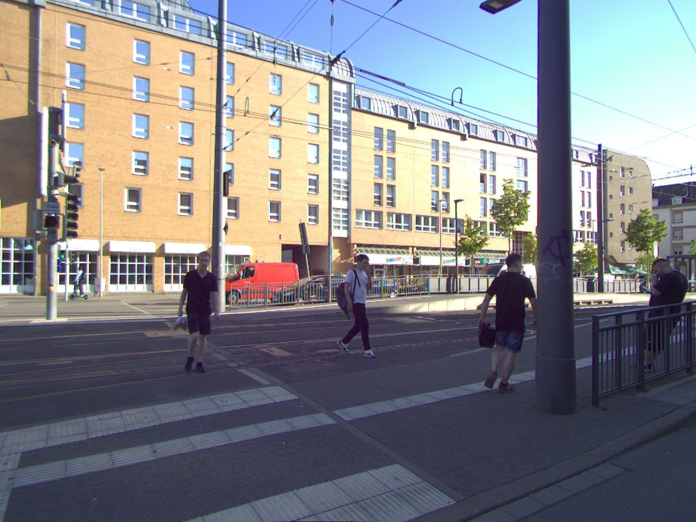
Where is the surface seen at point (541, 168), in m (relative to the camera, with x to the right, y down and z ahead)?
(2.03, -0.93, 4.63)

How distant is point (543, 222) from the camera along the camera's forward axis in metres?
4.61

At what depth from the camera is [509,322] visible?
16.6 ft

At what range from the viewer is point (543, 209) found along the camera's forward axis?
182 inches

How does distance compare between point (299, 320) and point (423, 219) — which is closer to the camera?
point (299, 320)

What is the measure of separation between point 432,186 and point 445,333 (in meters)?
40.2

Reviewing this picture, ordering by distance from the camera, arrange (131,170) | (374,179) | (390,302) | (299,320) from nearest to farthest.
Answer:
(299,320), (390,302), (131,170), (374,179)

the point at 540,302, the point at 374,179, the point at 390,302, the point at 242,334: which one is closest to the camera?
the point at 540,302

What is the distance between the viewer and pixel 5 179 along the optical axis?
90.4ft

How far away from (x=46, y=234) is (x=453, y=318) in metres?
28.8

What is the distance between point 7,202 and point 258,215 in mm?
17800

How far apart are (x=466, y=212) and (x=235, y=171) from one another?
2775cm

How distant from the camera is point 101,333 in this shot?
30.8 ft

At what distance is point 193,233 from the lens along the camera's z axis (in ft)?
112

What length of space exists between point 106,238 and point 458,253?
35852 mm

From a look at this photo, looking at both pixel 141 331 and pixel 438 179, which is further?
pixel 438 179

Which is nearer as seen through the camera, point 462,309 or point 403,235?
point 462,309

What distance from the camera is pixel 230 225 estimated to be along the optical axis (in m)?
35.8

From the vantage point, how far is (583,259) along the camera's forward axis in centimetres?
5192

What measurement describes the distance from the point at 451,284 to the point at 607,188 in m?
56.4

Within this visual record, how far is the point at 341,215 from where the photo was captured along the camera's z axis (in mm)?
42011

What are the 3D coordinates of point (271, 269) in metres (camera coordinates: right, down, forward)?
(-4.47, 0.48, 24.82)

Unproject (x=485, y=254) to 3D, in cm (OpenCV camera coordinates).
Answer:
(1630, -78, 5198)
